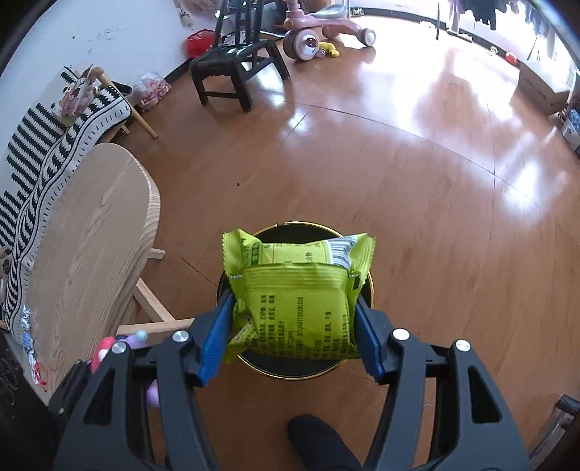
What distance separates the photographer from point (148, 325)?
329 millimetres

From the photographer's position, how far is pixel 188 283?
26.06 inches

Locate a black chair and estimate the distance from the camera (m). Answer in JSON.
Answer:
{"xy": [232, 61], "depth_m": 0.723}

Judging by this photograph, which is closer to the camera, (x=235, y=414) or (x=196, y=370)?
(x=196, y=370)

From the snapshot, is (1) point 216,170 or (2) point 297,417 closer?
(2) point 297,417

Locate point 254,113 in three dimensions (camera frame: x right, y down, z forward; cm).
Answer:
(-17.5, -59.1, 93.1)

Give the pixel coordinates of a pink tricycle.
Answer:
[319, 21]

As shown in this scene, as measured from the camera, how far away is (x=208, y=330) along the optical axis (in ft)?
0.259

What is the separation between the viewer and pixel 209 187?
2.621 ft

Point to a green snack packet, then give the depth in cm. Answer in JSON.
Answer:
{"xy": [294, 307], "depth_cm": 9.4}

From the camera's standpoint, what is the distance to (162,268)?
2.323 ft

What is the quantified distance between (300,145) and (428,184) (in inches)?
18.77

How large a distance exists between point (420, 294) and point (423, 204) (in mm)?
274

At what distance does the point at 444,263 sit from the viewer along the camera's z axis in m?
0.515

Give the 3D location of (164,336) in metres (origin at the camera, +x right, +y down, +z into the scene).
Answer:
(-0.247, 0.194, 0.352)

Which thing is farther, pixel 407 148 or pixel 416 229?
pixel 407 148

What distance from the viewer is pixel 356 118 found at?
2.562ft

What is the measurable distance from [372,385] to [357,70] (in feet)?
4.643

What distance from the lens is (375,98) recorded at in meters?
0.819

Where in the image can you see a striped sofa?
(44, 137)
